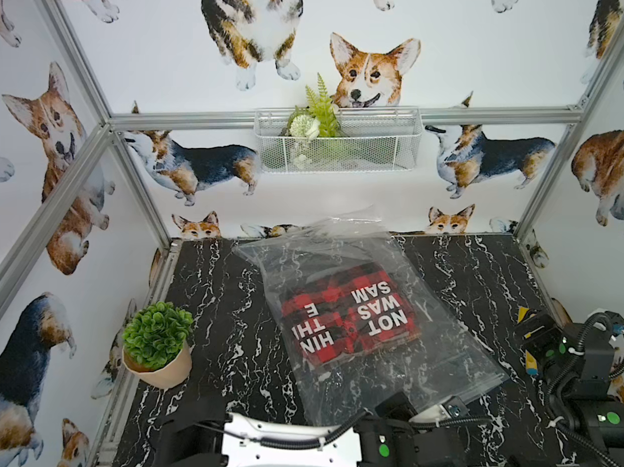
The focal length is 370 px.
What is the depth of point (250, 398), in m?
0.903
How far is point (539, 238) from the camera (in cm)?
120.2
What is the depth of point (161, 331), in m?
0.831
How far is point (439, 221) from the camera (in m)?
1.250
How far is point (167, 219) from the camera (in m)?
1.205
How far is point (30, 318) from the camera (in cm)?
69.1
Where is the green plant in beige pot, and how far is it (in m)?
(156, 344), 0.821 m
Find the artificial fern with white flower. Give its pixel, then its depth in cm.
(318, 122), 83.3 cm
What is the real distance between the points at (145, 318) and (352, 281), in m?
0.505
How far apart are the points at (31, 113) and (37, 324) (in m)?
0.399
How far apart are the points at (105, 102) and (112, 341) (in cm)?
59.0
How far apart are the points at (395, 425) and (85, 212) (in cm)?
81.6
